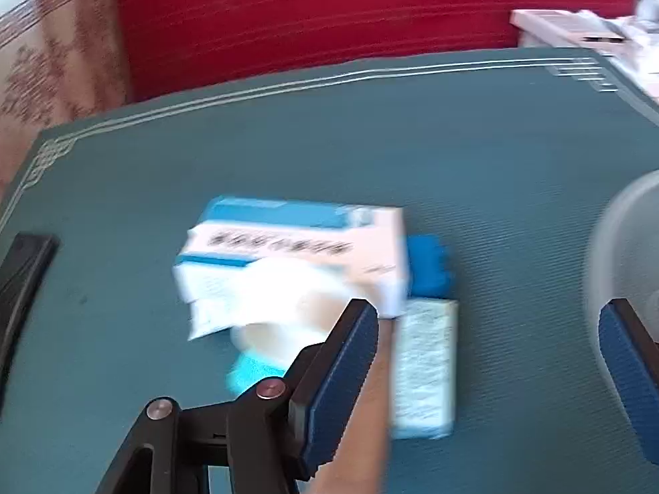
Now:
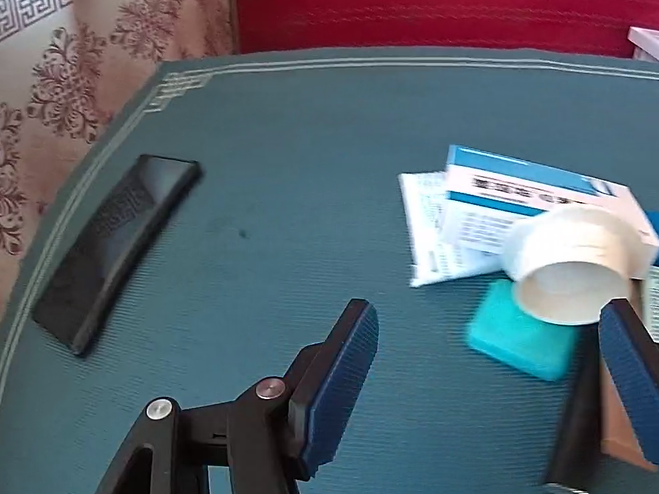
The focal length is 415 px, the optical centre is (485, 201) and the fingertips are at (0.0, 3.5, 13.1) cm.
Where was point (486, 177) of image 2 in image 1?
[228, 231]
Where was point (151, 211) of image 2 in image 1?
[24, 286]
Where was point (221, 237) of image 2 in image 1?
[71, 304]
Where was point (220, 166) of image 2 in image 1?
[73, 235]
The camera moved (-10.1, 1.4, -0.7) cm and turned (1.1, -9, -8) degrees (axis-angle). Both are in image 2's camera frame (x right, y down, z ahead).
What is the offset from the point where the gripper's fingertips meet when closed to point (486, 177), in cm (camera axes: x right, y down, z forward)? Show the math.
In image 1: (228, 231)
Lens distortion: too large to triangulate
Depth by eye ≈ 20.6 cm
Right of the camera = (x - centre x) × depth / focal length = (486 - 485) × 20.6 / 415 = 0.0 cm
Down from the camera = (y - centre y) × depth / focal length = (177 - 201) × 20.6 / 415 = -1.2 cm
Offset = (right, down, depth) - fingertips = (0.0, -1.2, 20.6) - (0.0, 3.5, 13.1) = (0.0, -4.7, 7.5) cm
If I closed now, would that point be between the fingertips? no
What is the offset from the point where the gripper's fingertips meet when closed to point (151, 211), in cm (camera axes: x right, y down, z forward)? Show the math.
In image 1: (24, 286)
Lens distortion: too large to triangulate
Depth by eye ≈ 20.9 cm
Right of the camera ≈ -22.2 cm
Down from the camera ≈ 0.7 cm
Offset = (right, down, depth) - fingertips = (-22.2, 0.7, 20.9) - (0.0, 3.5, 13.1) = (-22.2, -2.8, 7.8) cm
If I closed now, would that point be between the fingertips? no
